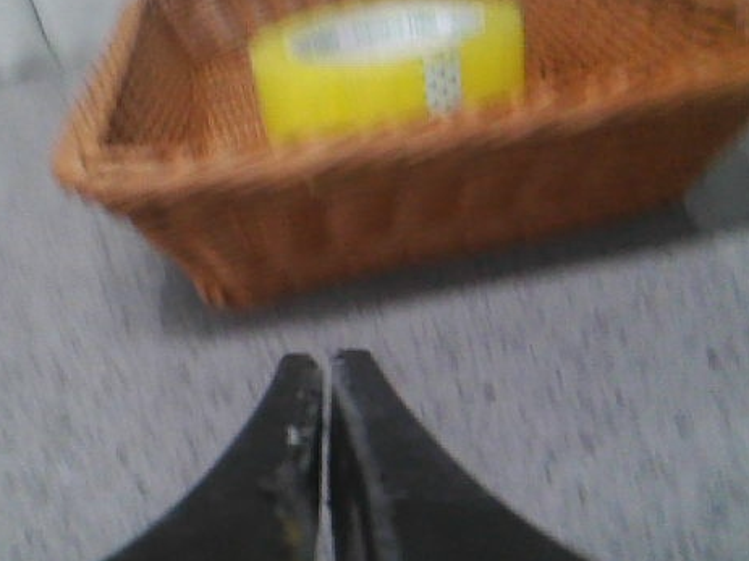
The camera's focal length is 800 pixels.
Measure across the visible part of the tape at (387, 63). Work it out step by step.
Physical span ≈ 10.7 cm
Edge pixels: (255, 88), (525, 32)
Span in the image = √((525 - 255)² + (88 - 32)²) = 276 px
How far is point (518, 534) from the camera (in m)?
0.07
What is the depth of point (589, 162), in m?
0.24
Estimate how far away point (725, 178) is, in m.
0.30
